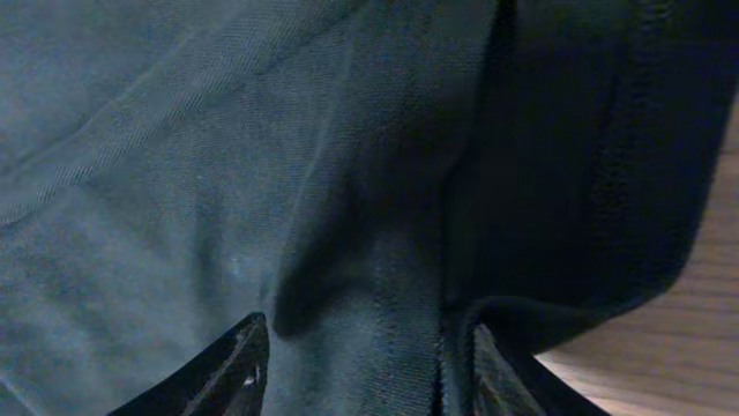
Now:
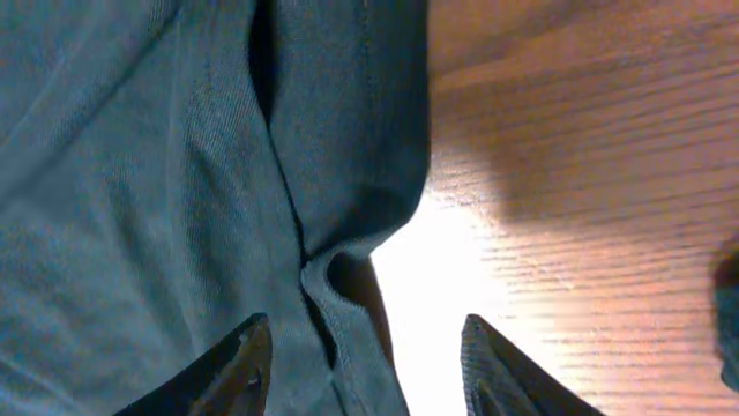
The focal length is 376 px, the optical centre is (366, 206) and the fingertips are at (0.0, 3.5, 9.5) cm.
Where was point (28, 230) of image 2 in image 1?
[76, 227]
